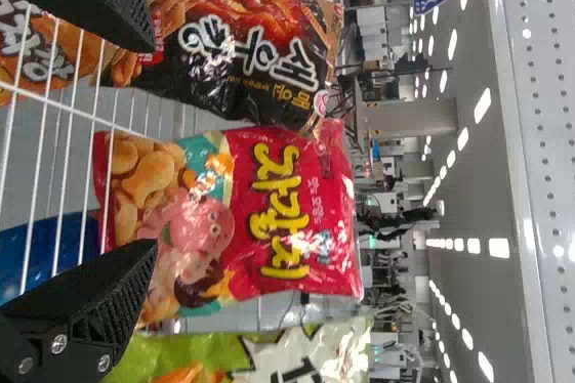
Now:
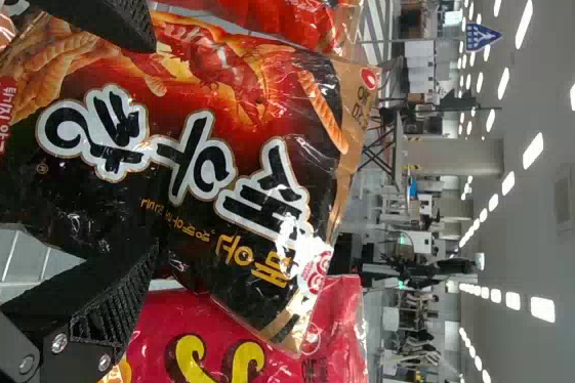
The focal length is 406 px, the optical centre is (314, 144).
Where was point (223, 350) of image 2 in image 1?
[278, 150]
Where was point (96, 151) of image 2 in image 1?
[206, 49]
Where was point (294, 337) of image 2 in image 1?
[315, 133]
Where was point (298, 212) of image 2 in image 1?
[310, 73]
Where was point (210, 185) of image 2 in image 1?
[265, 63]
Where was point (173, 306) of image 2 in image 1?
[249, 131]
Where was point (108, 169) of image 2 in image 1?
[213, 58]
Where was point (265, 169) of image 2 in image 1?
[293, 53]
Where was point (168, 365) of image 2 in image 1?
[251, 157]
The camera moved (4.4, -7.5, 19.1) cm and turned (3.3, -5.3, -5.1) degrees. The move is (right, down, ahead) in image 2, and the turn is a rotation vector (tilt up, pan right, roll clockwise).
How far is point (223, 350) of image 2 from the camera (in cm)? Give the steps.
In image 1: (278, 150)
Lens distortion: small
With the camera's turn undone = (278, 150) rotated by (-3.3, 5.3, 5.1) degrees = (314, 172)
Disparity in y = 172 - 350 = -178 px
Pixels from centre = 172 - 144 = 28 px
Depth = (focal length · move down - pixels from centre · move ahead) / disparity = (406 · (-7.5) - 28 · 19.1) / (-178) = (-3045 - 534.8) / (-178) = -3579.8 / (-178) = 20.1 cm
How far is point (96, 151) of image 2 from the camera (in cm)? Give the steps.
In image 1: (206, 49)
Lens distortion: small
With the camera's turn undone = (206, 49) rotated by (-3.3, 5.3, 5.1) degrees = (254, 68)
Disparity in x = 254 - 96 = 158 px
Pixels from centre = 254 - 314 = -60 px
Depth = (focal length · move right - pixels from centre · move ahead) / disparity = (406 · 4.4 - (-60) · 19.1) / 158 = (1786.4 - (-1146)) / 158 = 2932.4 / 158 = 18.6 cm
